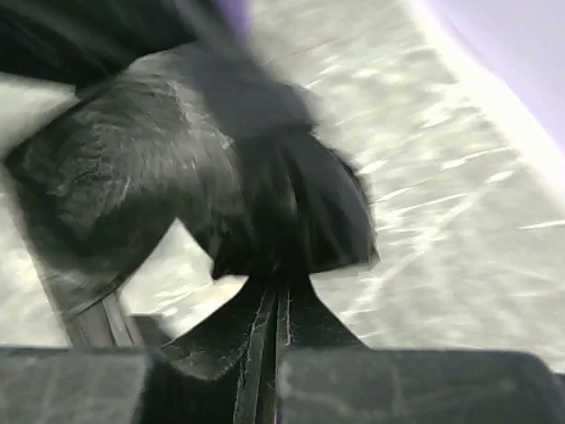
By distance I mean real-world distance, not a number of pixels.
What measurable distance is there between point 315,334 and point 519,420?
5.6cm

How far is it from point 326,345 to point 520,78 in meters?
0.613

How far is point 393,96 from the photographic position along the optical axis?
1.926ft

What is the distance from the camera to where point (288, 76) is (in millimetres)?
588

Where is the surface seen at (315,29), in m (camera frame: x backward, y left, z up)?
(-0.620, -0.043, 0.237)

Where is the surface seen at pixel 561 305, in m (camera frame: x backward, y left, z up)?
(-0.498, -0.297, -0.099)

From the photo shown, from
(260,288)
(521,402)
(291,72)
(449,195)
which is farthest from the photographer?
(291,72)

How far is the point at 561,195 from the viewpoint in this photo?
1.805 ft

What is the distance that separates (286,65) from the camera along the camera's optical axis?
59.4 cm

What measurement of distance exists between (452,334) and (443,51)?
0.367 meters

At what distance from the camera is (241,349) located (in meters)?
0.078

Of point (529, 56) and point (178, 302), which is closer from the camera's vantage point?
point (178, 302)

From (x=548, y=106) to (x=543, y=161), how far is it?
67 millimetres

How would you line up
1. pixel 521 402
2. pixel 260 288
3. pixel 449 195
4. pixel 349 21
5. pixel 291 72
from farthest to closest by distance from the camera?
1. pixel 349 21
2. pixel 291 72
3. pixel 449 195
4. pixel 260 288
5. pixel 521 402

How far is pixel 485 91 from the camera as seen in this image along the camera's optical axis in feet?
1.971

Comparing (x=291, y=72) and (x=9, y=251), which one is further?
(x=291, y=72)

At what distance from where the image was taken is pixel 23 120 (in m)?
0.539

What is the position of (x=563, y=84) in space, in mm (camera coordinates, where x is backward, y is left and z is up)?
(-534, -322, 146)

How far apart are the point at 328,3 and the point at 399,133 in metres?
0.215

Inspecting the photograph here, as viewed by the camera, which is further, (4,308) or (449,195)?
(449,195)

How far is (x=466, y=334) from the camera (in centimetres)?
48.0

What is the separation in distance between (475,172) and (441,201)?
6.1cm

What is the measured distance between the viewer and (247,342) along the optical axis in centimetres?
8.1
